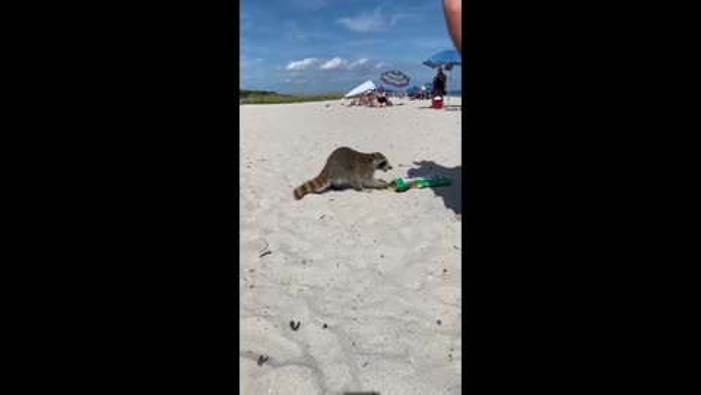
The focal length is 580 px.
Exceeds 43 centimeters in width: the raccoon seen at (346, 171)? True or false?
False.

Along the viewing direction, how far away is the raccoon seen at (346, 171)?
414.4 centimeters.

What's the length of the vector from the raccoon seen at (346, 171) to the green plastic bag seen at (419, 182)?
53.0 centimeters.

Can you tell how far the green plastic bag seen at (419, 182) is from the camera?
417.8 centimeters.

